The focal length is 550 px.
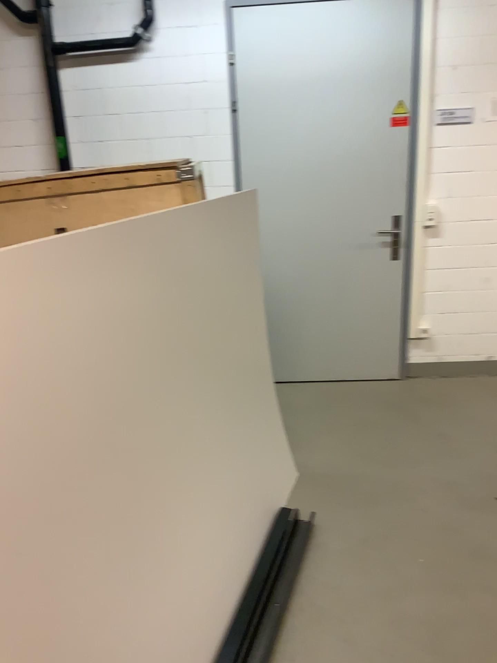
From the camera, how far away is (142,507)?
1.55 metres

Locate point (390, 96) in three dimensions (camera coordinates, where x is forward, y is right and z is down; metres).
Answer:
(3.20, 0.84, -1.33)

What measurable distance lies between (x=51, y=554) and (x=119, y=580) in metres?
0.27

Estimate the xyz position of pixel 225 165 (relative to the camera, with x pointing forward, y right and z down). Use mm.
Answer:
(3381, -137, -976)

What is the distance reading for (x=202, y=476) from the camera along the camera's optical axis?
1.88 m

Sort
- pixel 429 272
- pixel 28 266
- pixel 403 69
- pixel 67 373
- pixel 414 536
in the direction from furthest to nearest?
pixel 429 272, pixel 403 69, pixel 414 536, pixel 67 373, pixel 28 266

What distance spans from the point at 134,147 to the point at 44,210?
5.38ft

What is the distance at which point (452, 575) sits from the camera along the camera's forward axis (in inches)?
79.7

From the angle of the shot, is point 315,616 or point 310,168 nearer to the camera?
point 315,616

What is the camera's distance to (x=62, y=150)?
3.41 m

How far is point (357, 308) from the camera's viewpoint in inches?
142

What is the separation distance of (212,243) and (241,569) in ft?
3.90

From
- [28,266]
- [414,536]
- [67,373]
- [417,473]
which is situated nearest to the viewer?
[28,266]

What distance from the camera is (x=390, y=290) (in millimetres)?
3549

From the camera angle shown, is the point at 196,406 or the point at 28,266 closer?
the point at 28,266

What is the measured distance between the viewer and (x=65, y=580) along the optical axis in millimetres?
1247

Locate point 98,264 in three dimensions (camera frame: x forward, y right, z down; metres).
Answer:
(1.41, -0.38, -0.15)

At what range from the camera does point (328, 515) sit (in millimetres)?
2379

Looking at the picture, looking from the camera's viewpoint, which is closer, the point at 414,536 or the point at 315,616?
the point at 315,616

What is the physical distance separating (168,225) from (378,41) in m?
2.17

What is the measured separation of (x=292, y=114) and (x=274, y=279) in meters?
1.01

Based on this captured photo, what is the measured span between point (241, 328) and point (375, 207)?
159cm

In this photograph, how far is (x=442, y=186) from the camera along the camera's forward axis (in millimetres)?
3350
